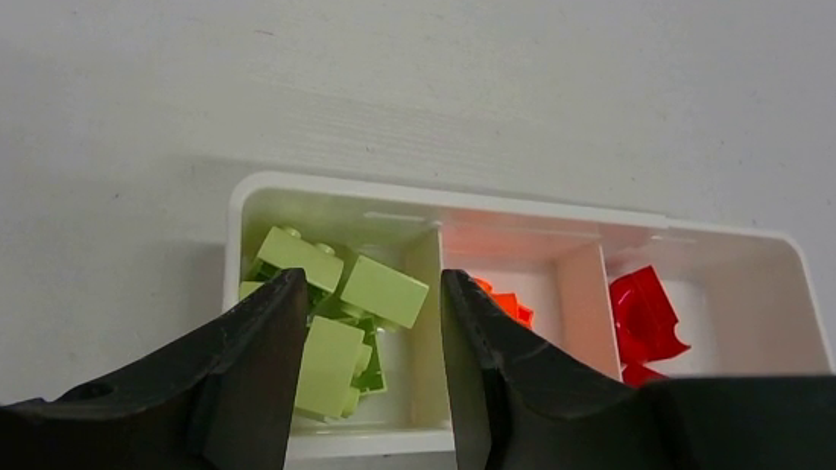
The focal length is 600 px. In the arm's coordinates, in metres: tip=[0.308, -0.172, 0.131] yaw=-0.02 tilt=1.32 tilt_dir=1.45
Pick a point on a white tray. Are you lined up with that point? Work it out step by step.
White tray: pixel (737, 285)
Going straight down, the gripper lands at: (320, 336)
Gap right in the picture ≈ 0.249 m
Gap up in the picture ≈ 0.052 m
Picture right, in the arm's axes = (cos(yaw), sin(yaw)) = (cos(-0.02), sin(-0.02)) = (1.000, -0.020)
Picture up, in the arm's axes = (-sin(yaw), cos(yaw)) = (0.020, 1.000)
Move = gap right × picture right + gap up × picture up = 0.249 × (1.000, -0.020) + 0.052 × (0.020, 1.000) = (0.250, 0.047) m
Goal = tip + move = (0.308, -0.172) + (0.250, 0.047) = (0.558, -0.125) m
Distance to move = √(0.250² + 0.047²) = 0.254 m
Lined up (within 0.02 m)? 0.254 ≥ 0.02, so no
